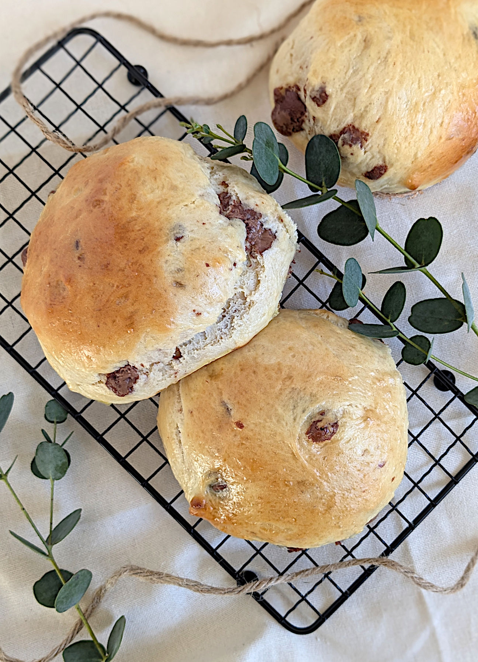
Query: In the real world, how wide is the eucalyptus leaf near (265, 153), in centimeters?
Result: About 1.0 centimeters across.
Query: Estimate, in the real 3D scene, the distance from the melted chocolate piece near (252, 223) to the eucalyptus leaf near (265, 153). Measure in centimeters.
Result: Just about 2.8 centimeters.
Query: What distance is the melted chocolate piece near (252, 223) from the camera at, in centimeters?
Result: 28.5 centimeters or so.
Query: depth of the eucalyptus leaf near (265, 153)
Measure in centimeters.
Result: Depth: 28.9 centimeters.
